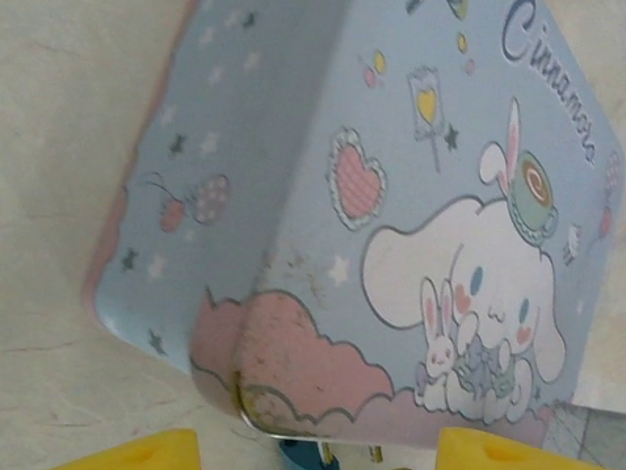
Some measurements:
The estimated depth of the padlock at pixel (315, 468) from the camera is 6.9 in.
The estimated depth of the pale blue cartoon tin at pixel (427, 141) from the camera is 4.6 in.
The estimated depth of pixel (177, 397) from the camera is 6.4 in.
The estimated depth of pixel (320, 344) from the camera is 3.9 in.
The estimated depth of pixel (180, 99) from the camera is 5.3 in.
The estimated depth of pixel (67, 365) from the camera is 5.4 in.
Pixel (511, 416) is farther from the camera than pixel (175, 218) by 1.8 in.
